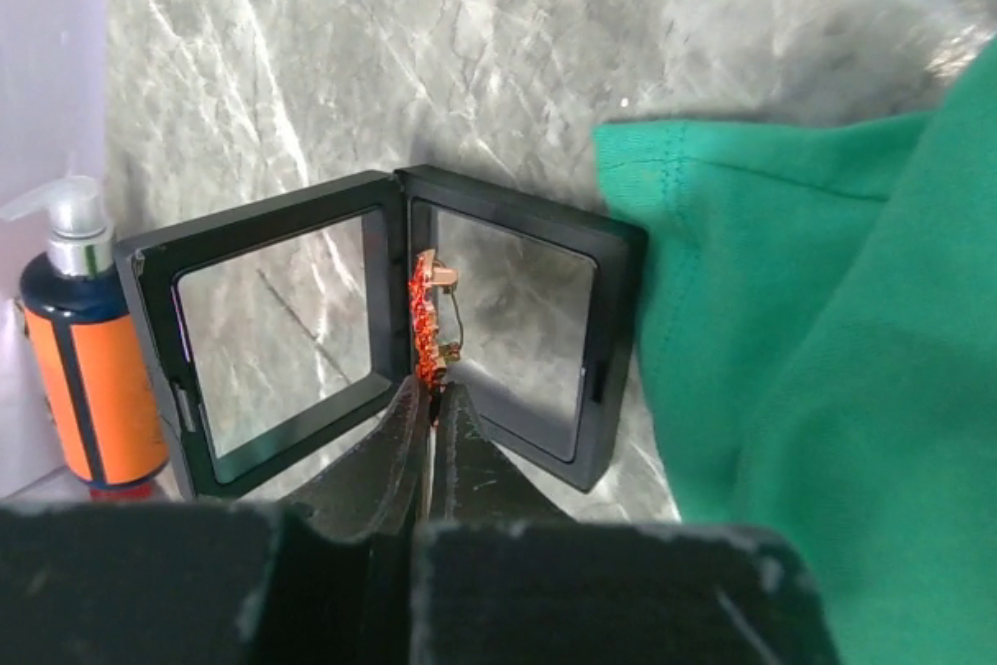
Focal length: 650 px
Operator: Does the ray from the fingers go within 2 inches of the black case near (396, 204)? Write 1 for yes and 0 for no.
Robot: 1
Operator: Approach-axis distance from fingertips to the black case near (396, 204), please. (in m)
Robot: 0.05 meters.
